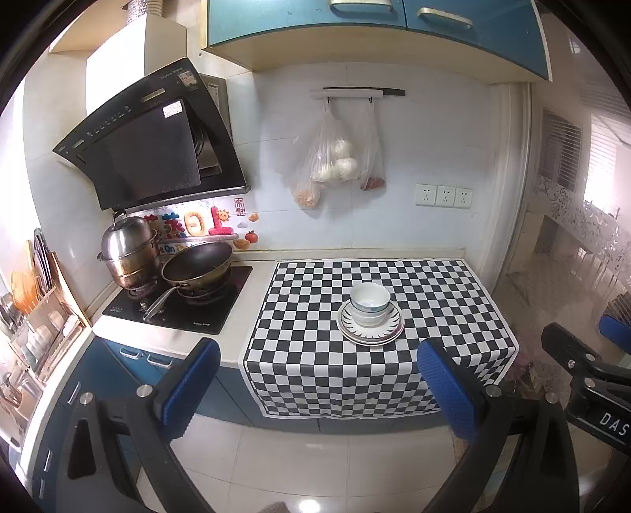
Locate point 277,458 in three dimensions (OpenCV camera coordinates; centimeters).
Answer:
(-20.2, 96.4, 94.1)

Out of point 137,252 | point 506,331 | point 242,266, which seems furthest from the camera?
point 242,266

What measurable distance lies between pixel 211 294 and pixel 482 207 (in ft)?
3.823

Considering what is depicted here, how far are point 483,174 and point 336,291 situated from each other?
2.559ft

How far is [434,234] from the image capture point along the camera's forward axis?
3.127 ft

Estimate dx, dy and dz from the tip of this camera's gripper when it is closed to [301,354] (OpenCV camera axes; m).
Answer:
(-0.044, 0.201, 0.513)

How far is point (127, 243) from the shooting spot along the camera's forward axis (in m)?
0.761

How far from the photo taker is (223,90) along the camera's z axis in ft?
2.103

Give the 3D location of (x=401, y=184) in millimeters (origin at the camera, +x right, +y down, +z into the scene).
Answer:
(323, -327, 848)

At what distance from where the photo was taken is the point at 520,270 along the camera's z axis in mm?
675

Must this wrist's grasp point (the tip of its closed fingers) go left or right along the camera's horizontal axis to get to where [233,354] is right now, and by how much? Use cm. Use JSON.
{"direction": "left", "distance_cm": 24.6}

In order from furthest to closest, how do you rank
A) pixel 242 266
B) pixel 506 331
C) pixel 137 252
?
pixel 242 266
pixel 137 252
pixel 506 331

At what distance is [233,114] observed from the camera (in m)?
0.733

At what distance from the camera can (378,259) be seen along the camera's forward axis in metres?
1.025

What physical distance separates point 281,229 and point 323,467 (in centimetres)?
116.8

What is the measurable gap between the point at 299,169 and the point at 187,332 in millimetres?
692

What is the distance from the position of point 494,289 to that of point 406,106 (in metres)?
0.839

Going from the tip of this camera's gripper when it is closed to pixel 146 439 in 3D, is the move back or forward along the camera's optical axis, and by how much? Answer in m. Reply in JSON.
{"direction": "back", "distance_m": 0.085}

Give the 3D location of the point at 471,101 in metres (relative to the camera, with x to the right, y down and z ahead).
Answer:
(0.585, -0.637, 0.609)

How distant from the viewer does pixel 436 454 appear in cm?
86.3

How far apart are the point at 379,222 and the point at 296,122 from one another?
0.508 metres

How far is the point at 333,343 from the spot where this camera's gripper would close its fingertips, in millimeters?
570

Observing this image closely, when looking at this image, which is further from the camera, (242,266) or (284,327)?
(242,266)

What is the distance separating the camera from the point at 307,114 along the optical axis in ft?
2.390

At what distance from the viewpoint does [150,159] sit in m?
0.622

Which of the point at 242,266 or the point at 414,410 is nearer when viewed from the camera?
the point at 414,410

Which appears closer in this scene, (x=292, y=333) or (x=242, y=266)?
(x=292, y=333)
